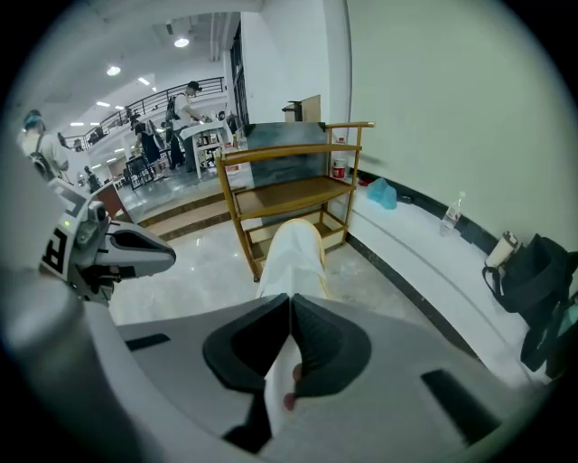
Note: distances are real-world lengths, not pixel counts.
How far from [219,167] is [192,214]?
1263mm

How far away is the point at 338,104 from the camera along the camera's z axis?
70.0 cm

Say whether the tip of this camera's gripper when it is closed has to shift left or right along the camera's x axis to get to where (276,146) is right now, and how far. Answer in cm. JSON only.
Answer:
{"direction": "left", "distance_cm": 8.0}

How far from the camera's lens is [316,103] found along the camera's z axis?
0.756 metres

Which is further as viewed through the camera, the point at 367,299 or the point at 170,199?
the point at 170,199

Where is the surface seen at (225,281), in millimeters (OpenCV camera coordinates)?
(-436, 368, 797)

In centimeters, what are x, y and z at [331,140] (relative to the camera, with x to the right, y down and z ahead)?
(26.4, -56.2, 79.3)

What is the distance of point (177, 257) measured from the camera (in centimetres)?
95.5

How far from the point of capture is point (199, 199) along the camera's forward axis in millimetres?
1399

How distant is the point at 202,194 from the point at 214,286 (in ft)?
4.014

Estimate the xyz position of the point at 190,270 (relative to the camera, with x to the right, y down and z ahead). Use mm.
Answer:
(-769, 343, 853)

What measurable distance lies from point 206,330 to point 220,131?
2334 millimetres

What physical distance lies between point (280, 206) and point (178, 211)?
58.87 inches

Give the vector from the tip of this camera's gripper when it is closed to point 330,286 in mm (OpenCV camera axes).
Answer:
(233, 307, 641)

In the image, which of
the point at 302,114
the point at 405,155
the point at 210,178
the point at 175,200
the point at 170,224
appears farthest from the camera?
the point at 210,178

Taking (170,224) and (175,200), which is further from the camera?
(175,200)

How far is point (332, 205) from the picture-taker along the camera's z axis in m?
1.035

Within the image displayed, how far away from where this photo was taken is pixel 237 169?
1.508 metres

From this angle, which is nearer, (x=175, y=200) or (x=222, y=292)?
(x=222, y=292)

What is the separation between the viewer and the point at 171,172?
9.060 feet

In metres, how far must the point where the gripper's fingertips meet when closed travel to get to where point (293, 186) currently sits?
0.727

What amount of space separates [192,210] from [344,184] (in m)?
1.629

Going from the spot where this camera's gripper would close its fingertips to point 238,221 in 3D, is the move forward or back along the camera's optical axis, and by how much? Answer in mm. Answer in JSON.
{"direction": "forward", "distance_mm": 436}

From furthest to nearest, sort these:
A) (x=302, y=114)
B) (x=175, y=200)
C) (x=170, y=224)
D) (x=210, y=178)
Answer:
(x=210, y=178), (x=175, y=200), (x=170, y=224), (x=302, y=114)

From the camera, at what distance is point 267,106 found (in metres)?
1.467

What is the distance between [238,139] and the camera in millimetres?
845

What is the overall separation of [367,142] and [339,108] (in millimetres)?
299
